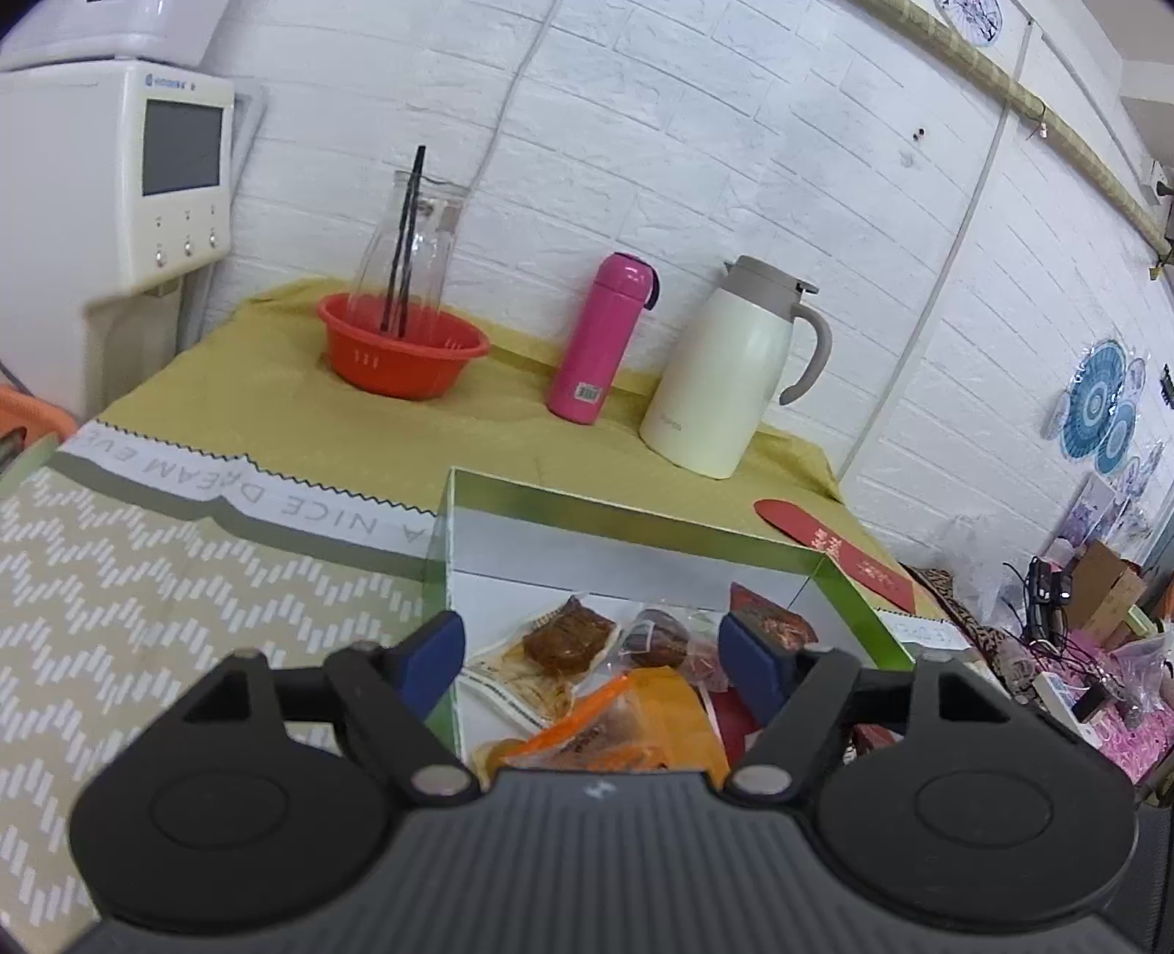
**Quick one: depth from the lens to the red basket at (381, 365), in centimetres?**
about 45.3 centimetres

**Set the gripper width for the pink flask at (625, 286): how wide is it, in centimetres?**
about 5.8 centimetres

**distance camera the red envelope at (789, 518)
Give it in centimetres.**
about 61.9 centimetres

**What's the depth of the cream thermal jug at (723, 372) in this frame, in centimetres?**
about 59.0 centimetres

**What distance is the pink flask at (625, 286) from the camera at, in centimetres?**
about 56.1 centimetres

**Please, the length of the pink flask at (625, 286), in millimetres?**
about 196 millimetres

